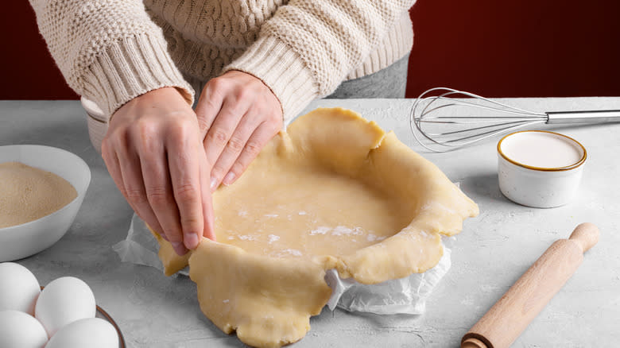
How long do you think the whisk wires at (463,119) is? Answer: Measured along its longest side, the whisk wires at (463,119) is about 16.2 centimeters.
4 centimeters: is the white ceramic bowl at (540,168) wider than that? True or false? Answer: true
need width of the white egg at (64,303) Answer: The white egg at (64,303) has a width of 4.5 centimeters.
Tell me the width of the whisk wires at (463,119) in the real world. Answer: The whisk wires at (463,119) is approximately 6.2 centimeters in width.
